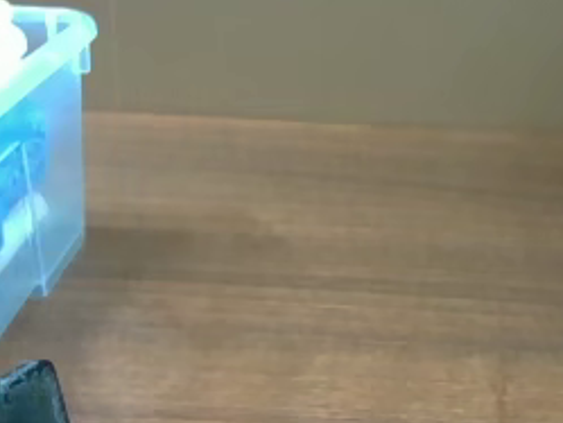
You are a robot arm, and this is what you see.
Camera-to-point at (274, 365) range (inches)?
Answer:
15.1 inches
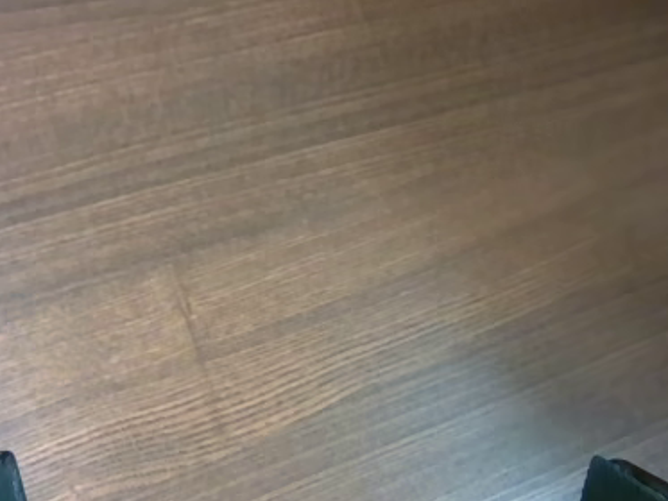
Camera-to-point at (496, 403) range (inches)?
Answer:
12.7 inches
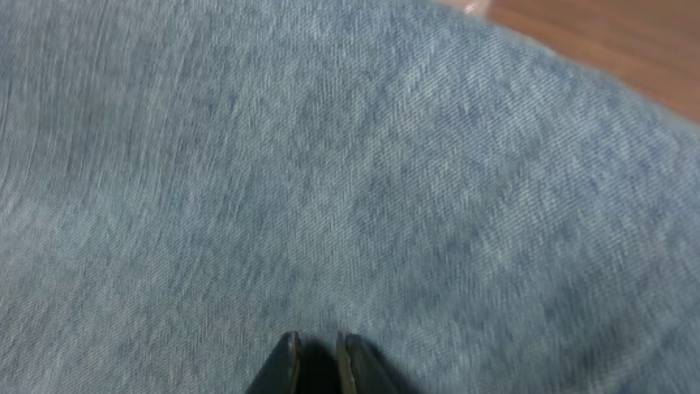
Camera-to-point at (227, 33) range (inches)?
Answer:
3.2 inches
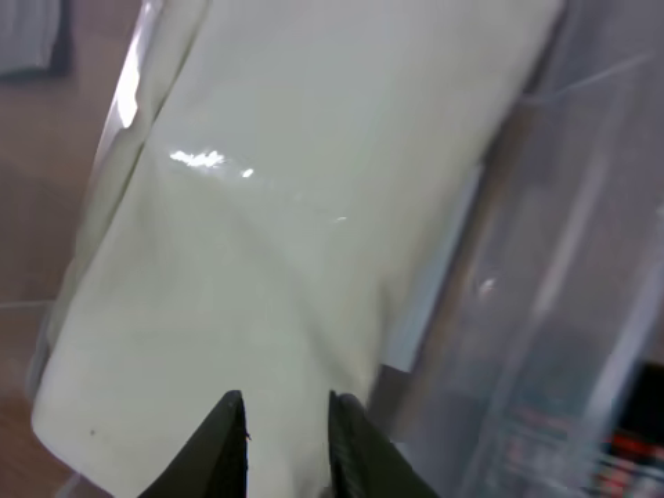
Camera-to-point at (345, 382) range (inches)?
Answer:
8.5 inches
